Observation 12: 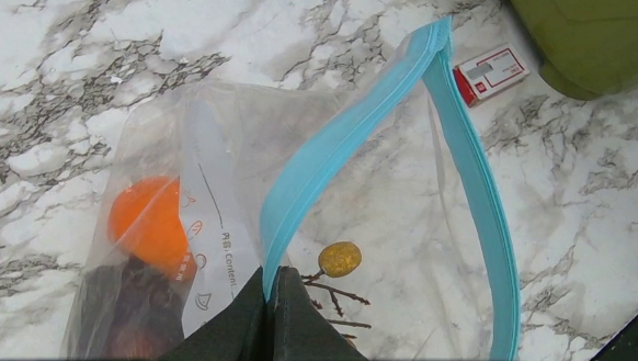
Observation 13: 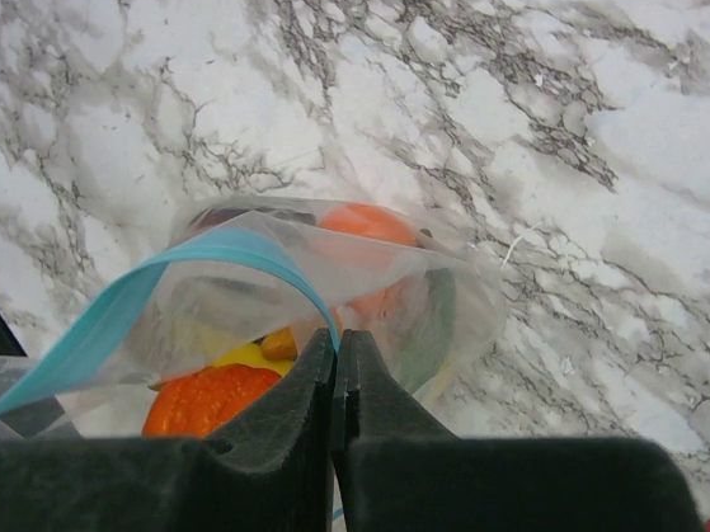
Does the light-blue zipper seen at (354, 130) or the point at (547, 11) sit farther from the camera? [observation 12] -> The point at (547, 11) is the farther one.
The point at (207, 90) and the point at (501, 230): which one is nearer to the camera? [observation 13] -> The point at (501, 230), by the look of it.
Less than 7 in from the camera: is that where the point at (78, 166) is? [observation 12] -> no
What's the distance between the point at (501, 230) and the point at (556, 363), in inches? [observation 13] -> Around 3.5 in.
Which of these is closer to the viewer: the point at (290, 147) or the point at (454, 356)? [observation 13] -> The closer one is the point at (454, 356).
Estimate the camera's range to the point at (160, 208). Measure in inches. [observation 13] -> I'd estimate 15.6 in.
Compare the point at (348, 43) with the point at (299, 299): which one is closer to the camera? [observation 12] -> The point at (299, 299) is closest.
